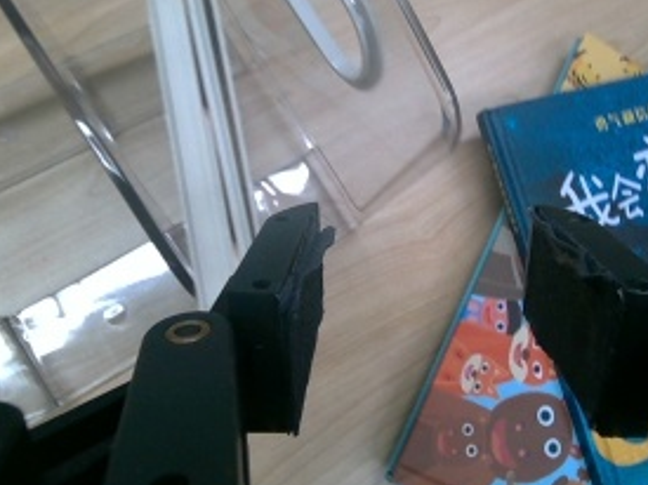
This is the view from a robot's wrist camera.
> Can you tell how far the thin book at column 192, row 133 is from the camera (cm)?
12.5 centimetres
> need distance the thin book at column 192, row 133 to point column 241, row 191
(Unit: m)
0.018 metres
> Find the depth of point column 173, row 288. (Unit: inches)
9.9 inches
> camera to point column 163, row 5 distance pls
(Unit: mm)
129 millimetres
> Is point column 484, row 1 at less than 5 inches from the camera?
no
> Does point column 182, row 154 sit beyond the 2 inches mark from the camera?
yes
